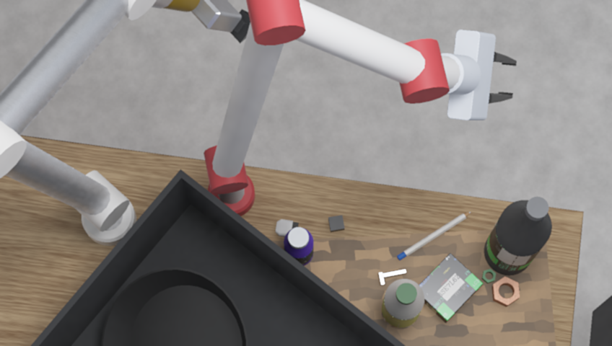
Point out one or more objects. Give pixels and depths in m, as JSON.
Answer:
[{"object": "bottle", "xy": [402, 303], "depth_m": 2.086}, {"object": "hex key", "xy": [390, 274], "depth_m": 2.234}]

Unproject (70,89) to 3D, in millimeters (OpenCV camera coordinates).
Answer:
(-530, -189, 3256)

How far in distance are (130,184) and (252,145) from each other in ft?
3.138

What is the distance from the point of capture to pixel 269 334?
7.271 feet

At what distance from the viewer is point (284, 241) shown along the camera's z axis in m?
2.171

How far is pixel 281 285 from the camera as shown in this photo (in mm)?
2236

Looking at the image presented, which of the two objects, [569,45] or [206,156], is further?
[569,45]

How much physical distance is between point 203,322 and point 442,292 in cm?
36.7

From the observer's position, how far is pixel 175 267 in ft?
7.360

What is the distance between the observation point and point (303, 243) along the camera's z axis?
213.8 cm

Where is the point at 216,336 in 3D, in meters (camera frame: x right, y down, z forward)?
(-0.134, 0.244, 2.154)

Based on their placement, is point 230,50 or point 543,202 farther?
point 230,50

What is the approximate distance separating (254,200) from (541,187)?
3.623 ft

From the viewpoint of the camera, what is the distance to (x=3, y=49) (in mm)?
3280

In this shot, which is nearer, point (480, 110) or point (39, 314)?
point (480, 110)

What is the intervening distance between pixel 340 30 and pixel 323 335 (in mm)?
759

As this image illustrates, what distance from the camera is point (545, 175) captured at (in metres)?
3.202

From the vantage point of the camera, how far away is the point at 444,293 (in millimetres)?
2206
